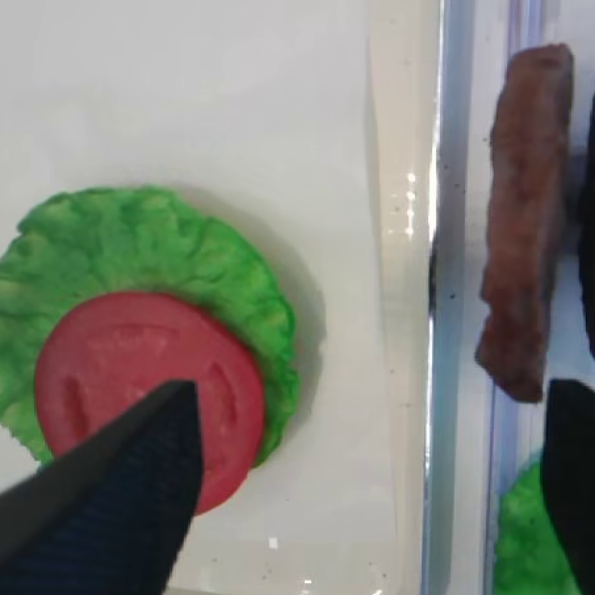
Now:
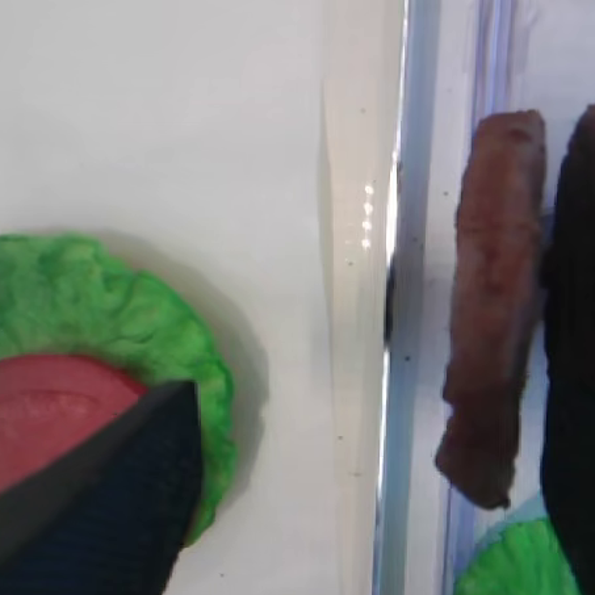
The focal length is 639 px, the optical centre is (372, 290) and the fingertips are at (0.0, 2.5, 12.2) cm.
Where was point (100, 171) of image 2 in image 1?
[171, 129]
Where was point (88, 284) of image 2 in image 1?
[165, 230]
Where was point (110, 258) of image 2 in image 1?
[184, 206]
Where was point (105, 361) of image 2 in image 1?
[182, 299]
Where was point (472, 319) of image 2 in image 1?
[506, 225]
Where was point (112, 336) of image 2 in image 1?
[187, 277]
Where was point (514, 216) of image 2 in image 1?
[542, 131]
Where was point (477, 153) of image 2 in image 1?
[509, 80]
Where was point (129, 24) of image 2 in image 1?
out of view
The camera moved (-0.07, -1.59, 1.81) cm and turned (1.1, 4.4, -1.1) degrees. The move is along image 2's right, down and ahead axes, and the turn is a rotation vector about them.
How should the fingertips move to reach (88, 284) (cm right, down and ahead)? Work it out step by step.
Same point in image 1: (165, 230)
Lens distortion: small
With the camera's turn undone = (165, 230) rotated by (-1.1, -4.4, 1.1) degrees = (111, 236)
Shift in y = 236 - 284 = -48 px
Pixels from centre = 236 - 290 = -54 px
Depth = (focal length * move down - pixels from centre * move ahead) / shift = (639 * (-1.59) - (-54) * 1.81) / (-48) = (-1016.01 - (-97.74)) / (-48) = -918.27 / (-48) = 19.1 cm
Right of the camera = (x - centre x) * depth / focal length = (88 - 372) * 19.1 / 639 = -8.5 cm
Down from the camera = (y - centre y) * depth / focal length = (284 - 290) * 19.1 / 639 = -0.2 cm
Offset = (right, down, depth) - fingertips = (-8.5, -0.2, 19.1) - (0.0, 2.5, 12.2) = (-8.5, -2.7, 6.9) cm
Is that point where the fingertips would close? no
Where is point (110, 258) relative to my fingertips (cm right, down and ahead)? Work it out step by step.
Same point in image 1: (184, 206)
Lens distortion: small
With the camera's turn undone = (184, 206) rotated by (-1.1, -4.4, 1.1) degrees = (131, 212)
Shift in y = 212 - 258 = -46 px
Pixels from centre = 212 - 290 = -78 px
Depth = (focal length * move down - pixels from centre * move ahead) / shift = (639 * (-1.59) - (-78) * 1.81) / (-46) = (-1016.01 - (-141.18)) / (-46) = -874.83 / (-46) = 19.0 cm
Right of the camera = (x - centre x) * depth / focal length = (110 - 372) * 19.0 / 639 = -7.8 cm
Down from the camera = (y - centre y) * depth / focal length = (258 - 290) * 19.0 / 639 = -1.0 cm
Offset = (right, down, depth) - fingertips = (-7.8, -1.0, 19.0) - (0.0, 2.5, 12.2) = (-7.8, -3.5, 6.8) cm
Is that point where the fingertips would close? no
